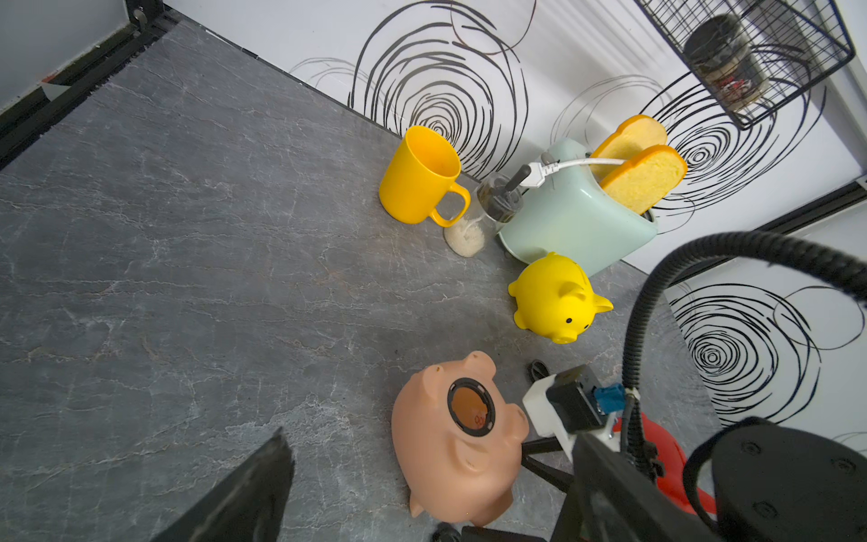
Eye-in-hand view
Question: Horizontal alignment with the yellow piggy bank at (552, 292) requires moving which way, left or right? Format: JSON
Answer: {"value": "right"}

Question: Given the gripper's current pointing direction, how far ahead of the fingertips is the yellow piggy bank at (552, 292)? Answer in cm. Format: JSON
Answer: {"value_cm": 28.9}

